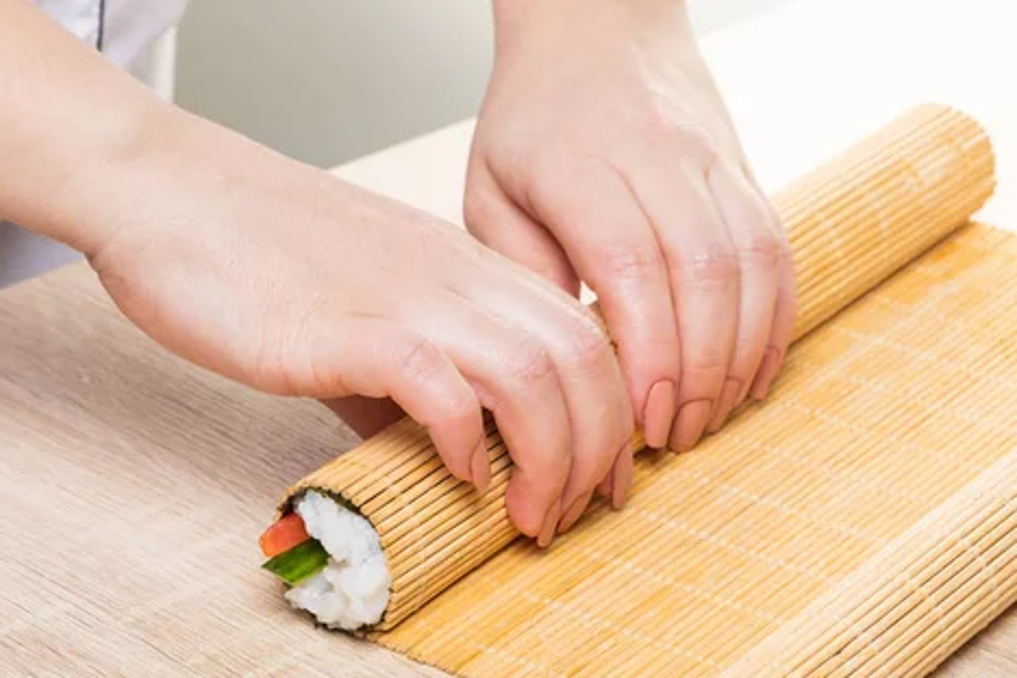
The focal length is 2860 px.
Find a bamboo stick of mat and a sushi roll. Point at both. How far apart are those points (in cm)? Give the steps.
Bamboo stick of mat: pixel (831, 277), depth ≈ 89.3 cm
Sushi roll: pixel (329, 561), depth ≈ 77.0 cm
Offset across the image ≈ 17.1 cm
Depth offset = 89.3 − 77.0 = 12.3 cm
Total distance = √(offset across the image² + depth offset²) = √(17.1² + 12.3²) = 21.1 cm
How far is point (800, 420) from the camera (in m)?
0.848
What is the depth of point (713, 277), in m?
0.829
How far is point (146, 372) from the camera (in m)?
0.900
